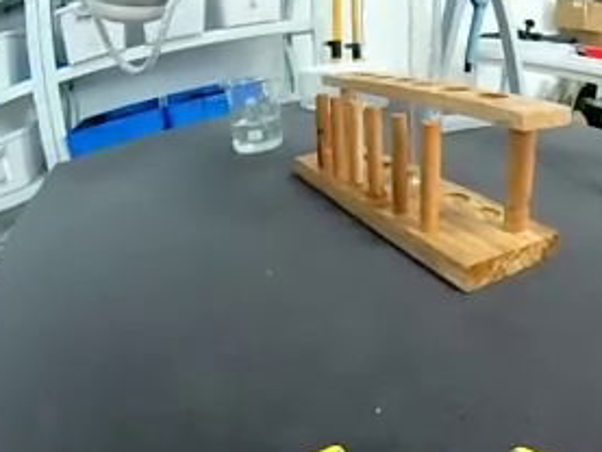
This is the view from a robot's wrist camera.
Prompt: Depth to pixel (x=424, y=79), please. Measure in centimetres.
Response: 28.3 cm.

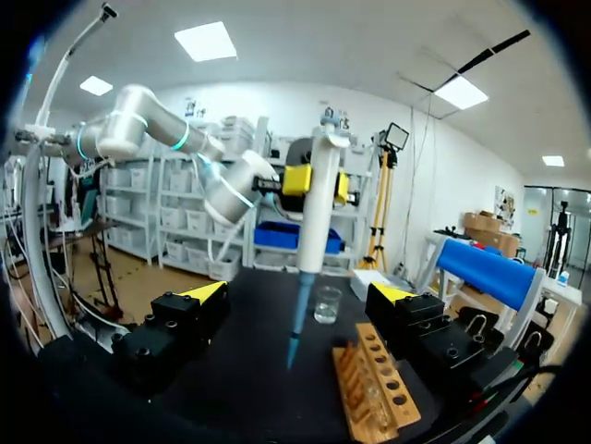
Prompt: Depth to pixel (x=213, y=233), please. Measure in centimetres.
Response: 195.4 cm.

